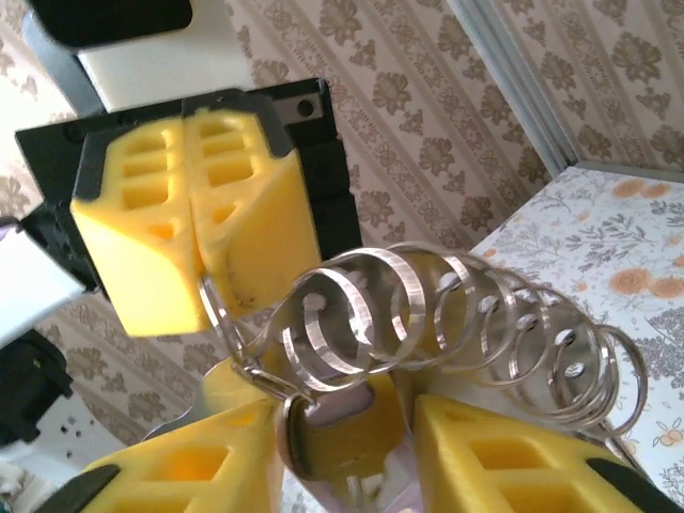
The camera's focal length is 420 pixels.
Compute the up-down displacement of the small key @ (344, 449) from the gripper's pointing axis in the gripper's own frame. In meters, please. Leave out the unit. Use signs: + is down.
0.007
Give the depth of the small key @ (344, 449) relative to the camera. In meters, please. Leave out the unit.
0.094
